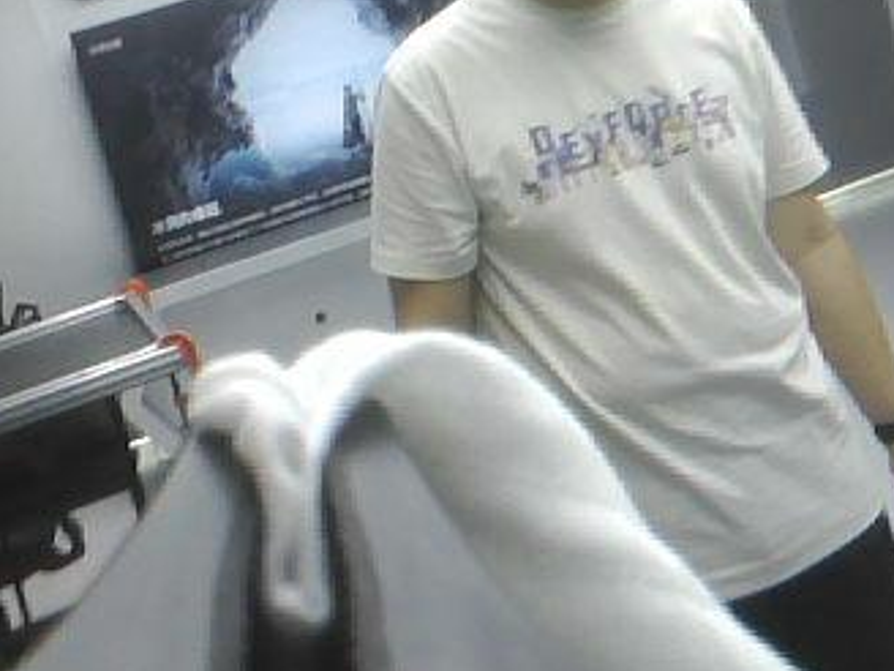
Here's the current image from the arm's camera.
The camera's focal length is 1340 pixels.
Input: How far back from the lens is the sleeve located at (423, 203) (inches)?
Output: The depth is 44.7 in.
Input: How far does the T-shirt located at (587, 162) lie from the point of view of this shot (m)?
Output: The T-shirt located at (587, 162) sits about 1.101 m away.
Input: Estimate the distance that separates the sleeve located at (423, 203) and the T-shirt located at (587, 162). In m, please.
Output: roughly 0.139 m
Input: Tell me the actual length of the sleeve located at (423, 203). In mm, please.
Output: I'd say 152 mm.
